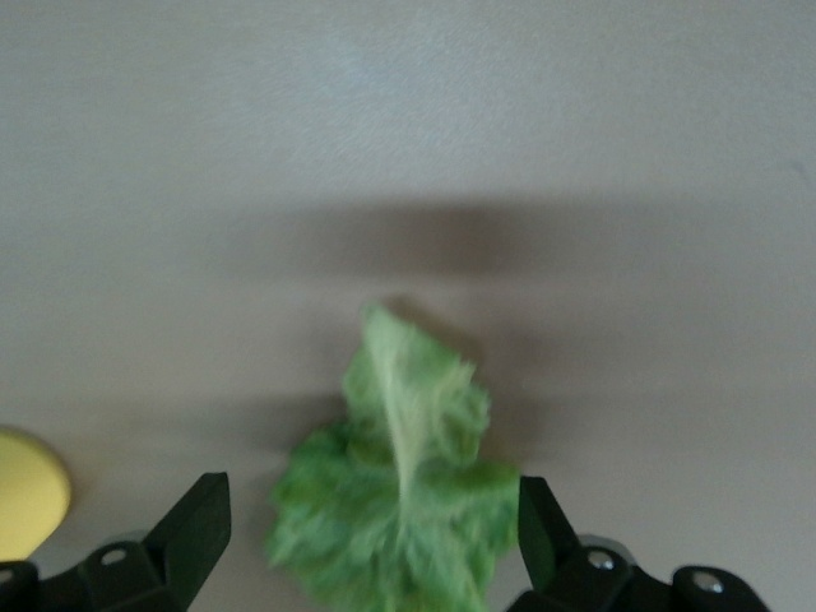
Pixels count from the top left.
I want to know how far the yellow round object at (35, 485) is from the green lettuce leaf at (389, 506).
161 millimetres

